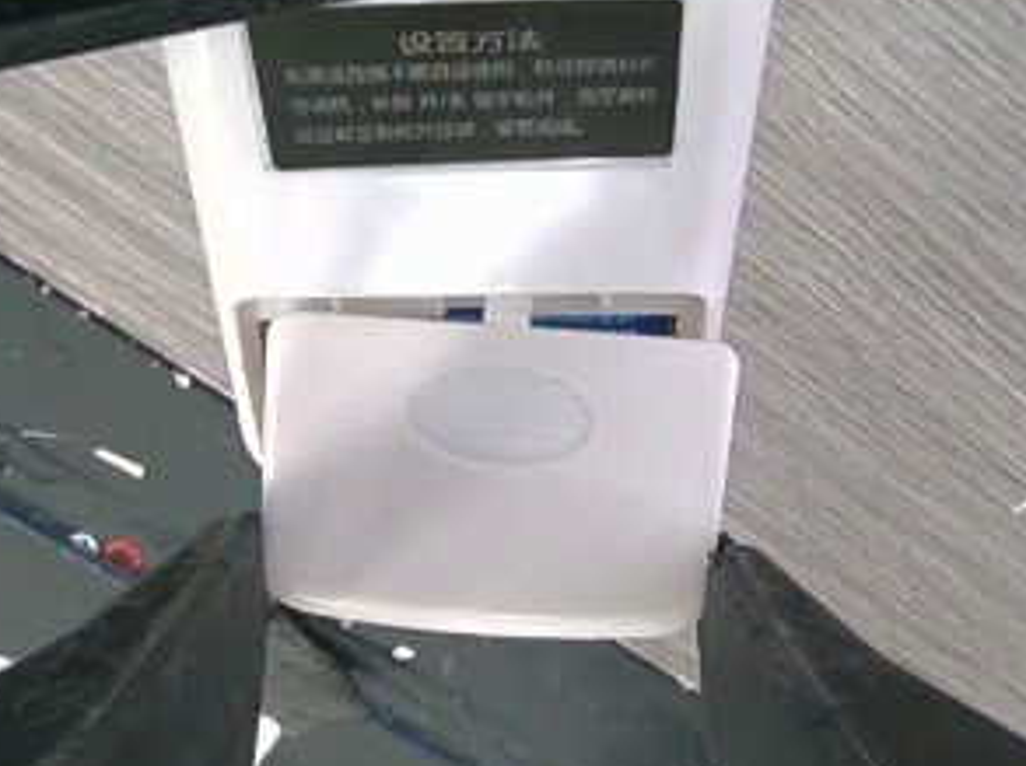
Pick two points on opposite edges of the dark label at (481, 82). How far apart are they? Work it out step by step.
Real size ≈ 3.7 cm
Endpoints: (259, 90), (679, 76)
Apparent size = √((679 − 259)² + (90 − 76)²) = 420 px
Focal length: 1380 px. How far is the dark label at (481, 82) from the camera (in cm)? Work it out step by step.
Distance from the camera = focal length × real size / apparent size = 1380 × 3.7 / 420 = 12.2 cm
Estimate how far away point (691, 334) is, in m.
0.144
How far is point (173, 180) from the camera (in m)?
0.295
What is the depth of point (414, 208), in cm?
13.0
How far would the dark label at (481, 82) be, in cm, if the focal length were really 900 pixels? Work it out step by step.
Distance from the camera = focal length × real size / apparent size = 900 × 3.7 / 420 = 7.9 cm
